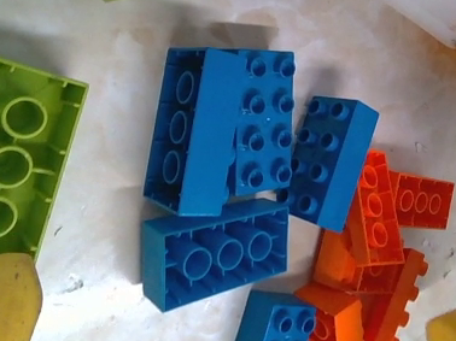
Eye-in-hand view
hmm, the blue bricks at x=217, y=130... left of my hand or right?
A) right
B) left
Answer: B)
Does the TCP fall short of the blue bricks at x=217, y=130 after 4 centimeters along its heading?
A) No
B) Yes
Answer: B)
